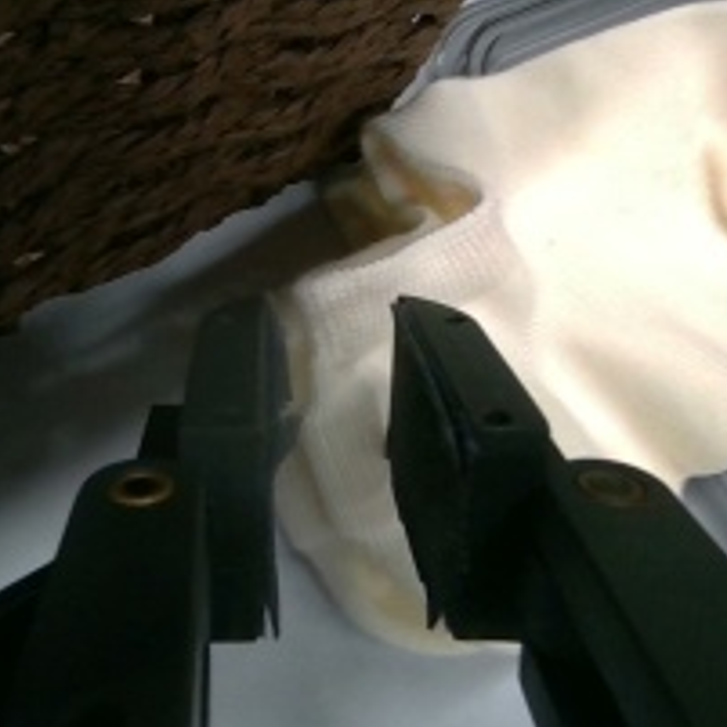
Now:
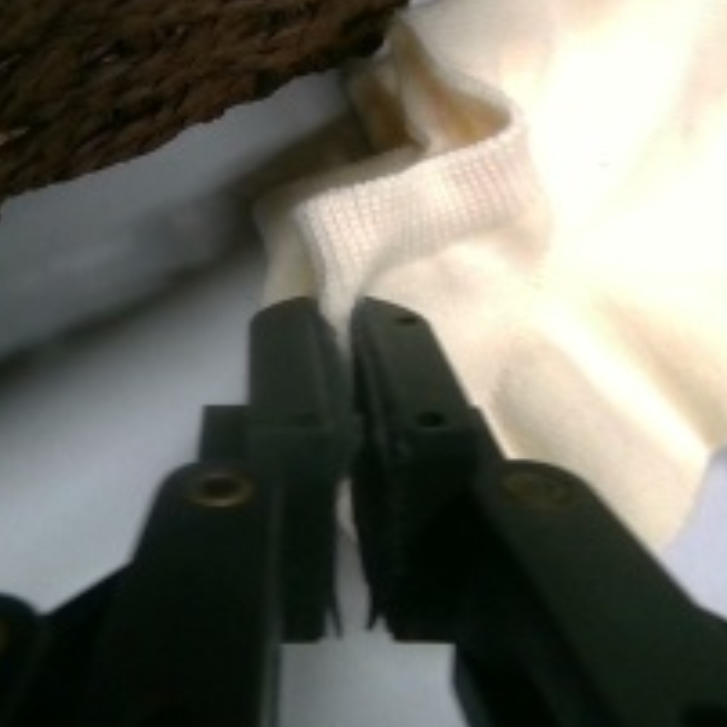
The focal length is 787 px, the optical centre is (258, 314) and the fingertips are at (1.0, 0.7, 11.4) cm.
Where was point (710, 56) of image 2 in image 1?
[664, 140]
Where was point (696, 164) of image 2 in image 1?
[653, 237]
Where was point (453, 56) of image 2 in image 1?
[427, 149]
